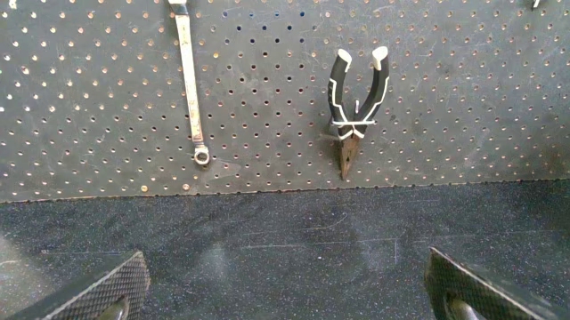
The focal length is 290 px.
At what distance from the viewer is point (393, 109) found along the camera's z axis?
1.114ft

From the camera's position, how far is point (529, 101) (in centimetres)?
34.5

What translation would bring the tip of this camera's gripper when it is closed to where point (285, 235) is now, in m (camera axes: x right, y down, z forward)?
(0.007, 0.045, 0.215)

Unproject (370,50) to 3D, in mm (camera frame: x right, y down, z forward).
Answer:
(98, -119, 309)

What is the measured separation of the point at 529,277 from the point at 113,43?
461mm

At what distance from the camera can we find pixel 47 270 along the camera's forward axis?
27.1 centimetres

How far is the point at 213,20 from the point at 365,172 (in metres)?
0.252

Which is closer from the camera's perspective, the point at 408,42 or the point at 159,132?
the point at 408,42

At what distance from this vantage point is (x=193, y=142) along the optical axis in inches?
13.43

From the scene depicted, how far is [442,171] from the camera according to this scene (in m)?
0.381

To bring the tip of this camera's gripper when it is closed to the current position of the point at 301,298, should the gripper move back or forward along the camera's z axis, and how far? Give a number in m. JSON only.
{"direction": "forward", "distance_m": 0.152}

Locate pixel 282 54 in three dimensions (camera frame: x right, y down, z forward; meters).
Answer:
(0.004, -0.112, 0.304)

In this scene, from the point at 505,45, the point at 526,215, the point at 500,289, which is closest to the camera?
the point at 500,289

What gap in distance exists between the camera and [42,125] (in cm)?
32.1

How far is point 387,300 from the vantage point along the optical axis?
246 millimetres

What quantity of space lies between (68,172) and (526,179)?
23.65 inches

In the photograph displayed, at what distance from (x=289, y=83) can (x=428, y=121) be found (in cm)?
17.7

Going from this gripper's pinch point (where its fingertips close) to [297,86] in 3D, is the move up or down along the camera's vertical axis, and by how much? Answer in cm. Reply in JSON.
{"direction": "up", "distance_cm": 11.8}

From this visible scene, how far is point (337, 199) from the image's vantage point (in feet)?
1.193

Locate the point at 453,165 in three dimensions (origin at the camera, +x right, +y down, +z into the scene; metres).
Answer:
(0.231, 0.006, 0.379)

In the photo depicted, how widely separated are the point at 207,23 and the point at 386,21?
0.183 meters

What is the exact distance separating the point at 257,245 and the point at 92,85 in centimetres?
24.5

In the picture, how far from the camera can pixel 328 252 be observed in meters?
0.291

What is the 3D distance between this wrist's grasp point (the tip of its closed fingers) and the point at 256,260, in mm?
198

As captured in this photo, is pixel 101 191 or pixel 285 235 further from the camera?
pixel 101 191

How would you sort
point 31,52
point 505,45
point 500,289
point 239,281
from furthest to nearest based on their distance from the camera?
1. point 505,45
2. point 31,52
3. point 239,281
4. point 500,289

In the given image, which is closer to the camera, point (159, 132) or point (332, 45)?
point (332, 45)
